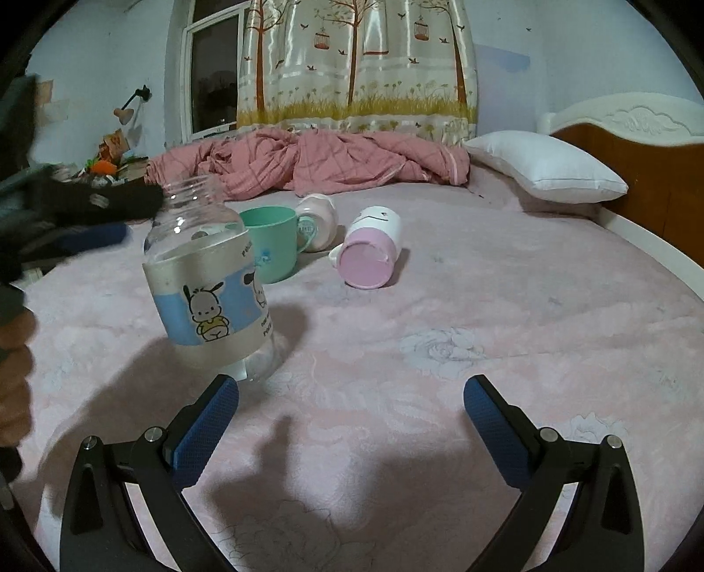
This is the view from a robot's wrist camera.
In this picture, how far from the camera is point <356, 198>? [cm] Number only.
76.0
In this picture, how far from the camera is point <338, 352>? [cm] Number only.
20.8
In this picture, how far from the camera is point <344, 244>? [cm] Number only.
29.1
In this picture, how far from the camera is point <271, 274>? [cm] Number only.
34.0
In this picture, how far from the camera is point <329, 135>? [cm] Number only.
96.2
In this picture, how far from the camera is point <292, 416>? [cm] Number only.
15.1
